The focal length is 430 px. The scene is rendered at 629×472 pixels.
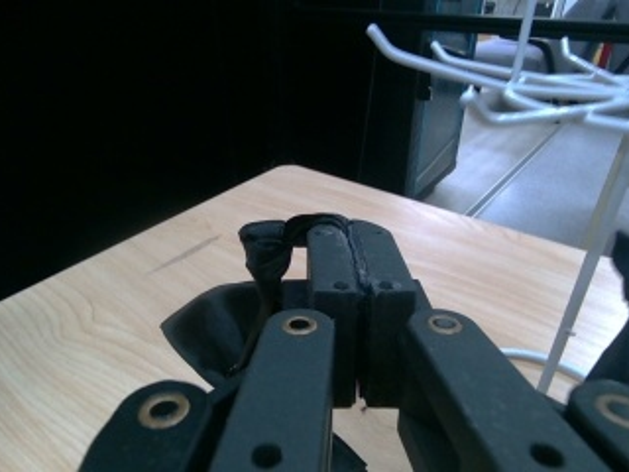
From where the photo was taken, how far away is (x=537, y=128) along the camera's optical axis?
2775 millimetres

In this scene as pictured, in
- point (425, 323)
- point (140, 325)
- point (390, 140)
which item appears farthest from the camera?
point (390, 140)

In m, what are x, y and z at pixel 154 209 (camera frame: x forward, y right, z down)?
(1.259, -0.473, -0.079)

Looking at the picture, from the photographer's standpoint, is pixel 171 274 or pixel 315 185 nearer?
pixel 171 274

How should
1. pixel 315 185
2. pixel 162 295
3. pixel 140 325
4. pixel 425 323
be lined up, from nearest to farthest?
pixel 425 323
pixel 140 325
pixel 162 295
pixel 315 185

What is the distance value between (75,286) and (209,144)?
3.362ft

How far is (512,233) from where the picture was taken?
0.449 m

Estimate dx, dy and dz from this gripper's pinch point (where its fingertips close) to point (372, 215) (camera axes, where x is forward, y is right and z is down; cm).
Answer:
(37.8, 5.8, -3.0)

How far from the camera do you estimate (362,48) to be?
1.257 metres

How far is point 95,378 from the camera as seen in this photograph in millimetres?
301

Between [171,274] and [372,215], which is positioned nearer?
[171,274]

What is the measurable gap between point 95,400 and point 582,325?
1.199 ft

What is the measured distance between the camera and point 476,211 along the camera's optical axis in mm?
1868

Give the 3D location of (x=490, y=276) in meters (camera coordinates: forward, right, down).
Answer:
(0.389, 0.160, 0.037)

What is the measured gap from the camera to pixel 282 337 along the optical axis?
0.067 metres

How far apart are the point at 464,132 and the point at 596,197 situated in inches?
38.76

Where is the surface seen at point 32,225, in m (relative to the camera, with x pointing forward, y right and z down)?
(0.988, -0.659, -0.025)

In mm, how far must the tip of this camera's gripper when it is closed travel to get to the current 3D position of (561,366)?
261

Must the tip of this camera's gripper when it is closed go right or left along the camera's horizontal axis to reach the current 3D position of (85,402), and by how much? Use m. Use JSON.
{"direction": "left", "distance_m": 0.162}

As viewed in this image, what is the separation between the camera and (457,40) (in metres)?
1.477

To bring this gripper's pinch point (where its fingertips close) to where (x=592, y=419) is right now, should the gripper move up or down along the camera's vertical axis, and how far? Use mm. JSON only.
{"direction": "down", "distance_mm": 17}

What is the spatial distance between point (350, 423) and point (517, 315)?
0.561 feet

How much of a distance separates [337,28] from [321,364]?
4.525 ft

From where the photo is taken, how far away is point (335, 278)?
0.084m

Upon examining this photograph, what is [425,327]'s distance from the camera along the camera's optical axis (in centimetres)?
7.1

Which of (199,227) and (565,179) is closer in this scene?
(199,227)

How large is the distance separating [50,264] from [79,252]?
7.7 centimetres
